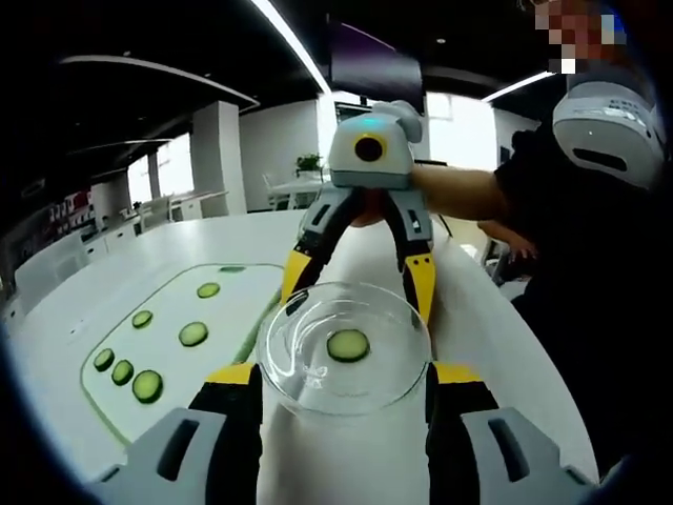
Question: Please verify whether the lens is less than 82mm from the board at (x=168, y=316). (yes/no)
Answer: no

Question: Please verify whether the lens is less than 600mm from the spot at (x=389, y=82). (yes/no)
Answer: no

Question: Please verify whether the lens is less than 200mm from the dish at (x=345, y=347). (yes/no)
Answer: yes

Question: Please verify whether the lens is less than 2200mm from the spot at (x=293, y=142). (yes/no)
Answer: no

